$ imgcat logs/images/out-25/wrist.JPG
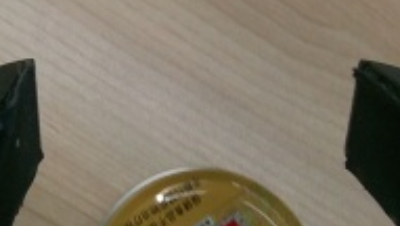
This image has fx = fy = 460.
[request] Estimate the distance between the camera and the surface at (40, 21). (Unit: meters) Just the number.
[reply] 0.167
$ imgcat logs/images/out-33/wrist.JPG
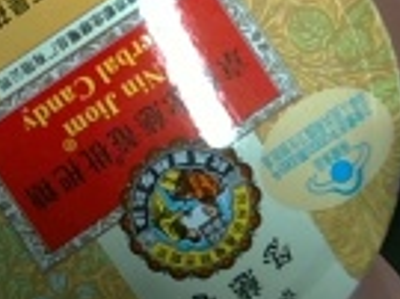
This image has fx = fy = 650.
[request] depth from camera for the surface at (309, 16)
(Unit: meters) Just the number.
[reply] 0.082
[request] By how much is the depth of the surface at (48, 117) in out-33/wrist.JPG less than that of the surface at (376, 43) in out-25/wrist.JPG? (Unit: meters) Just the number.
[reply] 0.120
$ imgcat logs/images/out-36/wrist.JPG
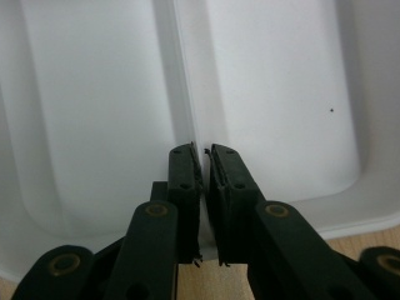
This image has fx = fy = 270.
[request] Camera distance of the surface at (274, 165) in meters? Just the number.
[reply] 0.116
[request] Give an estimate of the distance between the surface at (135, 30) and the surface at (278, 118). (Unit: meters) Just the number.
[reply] 0.070
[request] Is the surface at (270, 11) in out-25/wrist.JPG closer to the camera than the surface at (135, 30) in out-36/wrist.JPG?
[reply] no
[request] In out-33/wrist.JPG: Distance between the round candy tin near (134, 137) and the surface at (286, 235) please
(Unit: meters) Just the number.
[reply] 0.022
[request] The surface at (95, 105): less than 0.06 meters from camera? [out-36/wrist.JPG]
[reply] no
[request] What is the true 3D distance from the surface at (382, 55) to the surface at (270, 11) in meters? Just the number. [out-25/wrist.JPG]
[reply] 0.050
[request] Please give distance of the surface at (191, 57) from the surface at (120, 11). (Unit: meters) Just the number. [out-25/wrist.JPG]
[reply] 0.033
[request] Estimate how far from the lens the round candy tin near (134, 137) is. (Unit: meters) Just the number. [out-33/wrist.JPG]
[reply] 0.078
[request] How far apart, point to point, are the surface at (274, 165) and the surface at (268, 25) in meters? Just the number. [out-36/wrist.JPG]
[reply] 0.059
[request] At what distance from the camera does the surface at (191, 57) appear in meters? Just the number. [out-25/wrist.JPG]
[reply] 0.177
